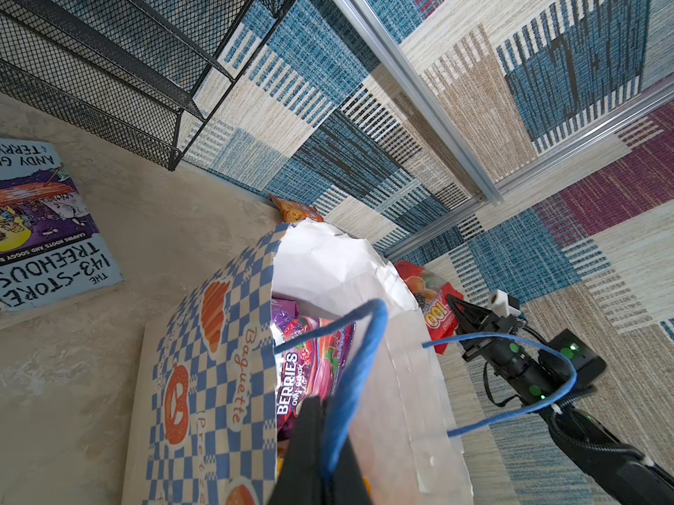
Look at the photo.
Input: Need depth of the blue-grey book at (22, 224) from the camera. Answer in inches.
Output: Depth: 11.5 in.
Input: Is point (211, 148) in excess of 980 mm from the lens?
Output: no
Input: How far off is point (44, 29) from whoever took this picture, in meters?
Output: That's 0.340 m.
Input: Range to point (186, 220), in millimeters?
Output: Its depth is about 485 mm.
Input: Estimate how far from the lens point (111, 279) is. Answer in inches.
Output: Roughly 13.5 in from the viewpoint.
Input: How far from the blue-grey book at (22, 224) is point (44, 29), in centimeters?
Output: They're about 24.4 cm apart.
